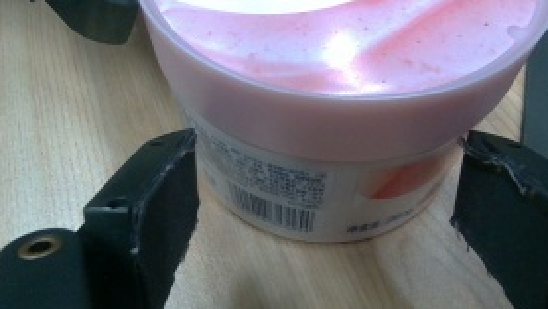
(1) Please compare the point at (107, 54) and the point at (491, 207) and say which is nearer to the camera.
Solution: point at (491, 207)
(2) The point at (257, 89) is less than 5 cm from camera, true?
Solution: no
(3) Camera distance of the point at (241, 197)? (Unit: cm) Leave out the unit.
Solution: 11.8
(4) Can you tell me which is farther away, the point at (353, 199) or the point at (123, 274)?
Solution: point at (353, 199)
